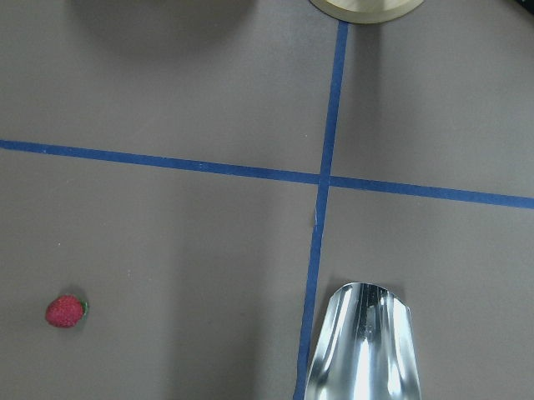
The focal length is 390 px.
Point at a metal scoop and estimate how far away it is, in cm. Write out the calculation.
Pixel: (364, 357)
Opposite edges: (318, 341), (411, 341)
Span in pixels = 411 - 318 = 93 px
Actual span ≈ 8.3 cm
Depth = focal length * actual span / span in pixels = 390 * 8.3 / 93 = 34.8 cm
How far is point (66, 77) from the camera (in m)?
0.40
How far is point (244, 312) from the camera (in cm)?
37.2
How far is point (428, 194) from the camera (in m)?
0.36
